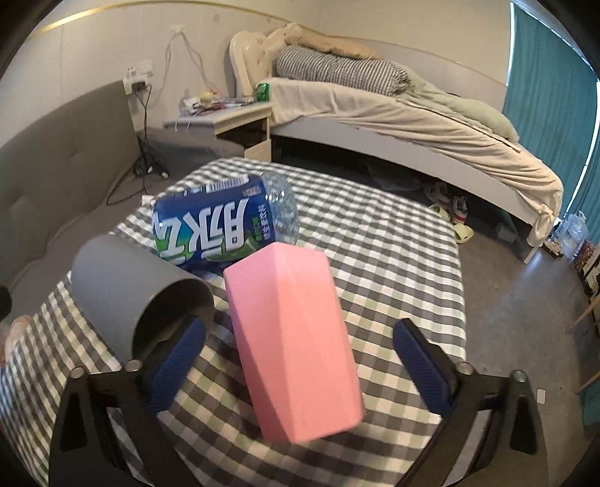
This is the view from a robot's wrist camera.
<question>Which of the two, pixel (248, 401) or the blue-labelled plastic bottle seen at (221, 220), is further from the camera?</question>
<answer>blue-labelled plastic bottle seen at (221, 220)</answer>
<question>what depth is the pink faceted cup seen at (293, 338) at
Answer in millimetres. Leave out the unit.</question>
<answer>94</answer>
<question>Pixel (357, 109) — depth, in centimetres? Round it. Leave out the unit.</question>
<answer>102</answer>
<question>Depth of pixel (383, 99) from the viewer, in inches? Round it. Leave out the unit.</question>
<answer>37</answer>
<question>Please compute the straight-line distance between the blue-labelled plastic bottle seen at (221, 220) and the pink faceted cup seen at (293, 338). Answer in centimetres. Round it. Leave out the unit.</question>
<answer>10</answer>
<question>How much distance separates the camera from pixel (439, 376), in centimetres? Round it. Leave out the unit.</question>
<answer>6</answer>
